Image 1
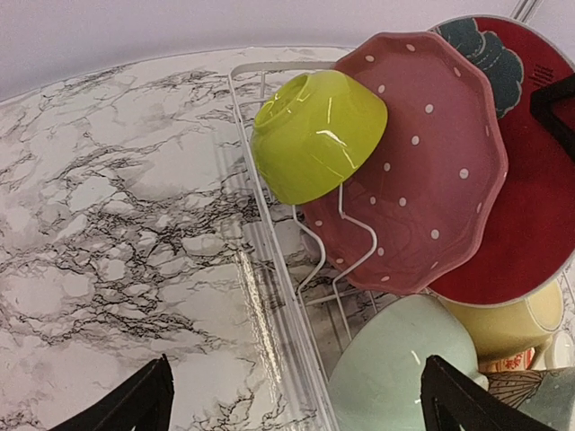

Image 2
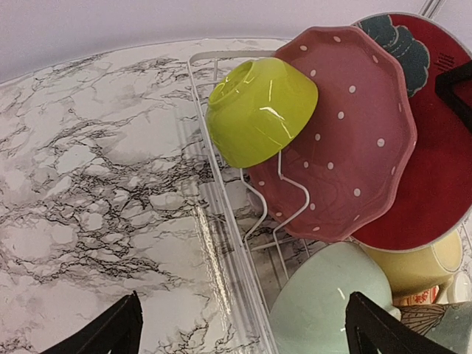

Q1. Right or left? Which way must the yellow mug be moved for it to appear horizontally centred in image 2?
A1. left

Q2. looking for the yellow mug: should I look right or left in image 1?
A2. right

